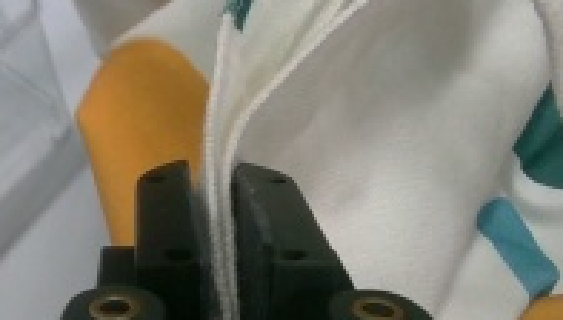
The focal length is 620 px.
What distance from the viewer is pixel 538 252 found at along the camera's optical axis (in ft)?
0.775

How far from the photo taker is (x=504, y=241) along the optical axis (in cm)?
23.3

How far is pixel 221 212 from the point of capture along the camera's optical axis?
111mm

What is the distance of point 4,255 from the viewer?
9.72 inches

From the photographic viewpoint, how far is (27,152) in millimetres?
272

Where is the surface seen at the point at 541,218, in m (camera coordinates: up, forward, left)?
(-0.023, 0.248, -0.094)

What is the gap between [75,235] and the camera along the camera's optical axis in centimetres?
25.7

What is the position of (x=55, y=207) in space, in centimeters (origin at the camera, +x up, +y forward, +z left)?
(-2.0, 26.2, 10.0)

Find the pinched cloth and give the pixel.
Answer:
(215, 304)

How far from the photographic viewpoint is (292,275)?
8.4 cm

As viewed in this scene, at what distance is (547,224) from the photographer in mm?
247
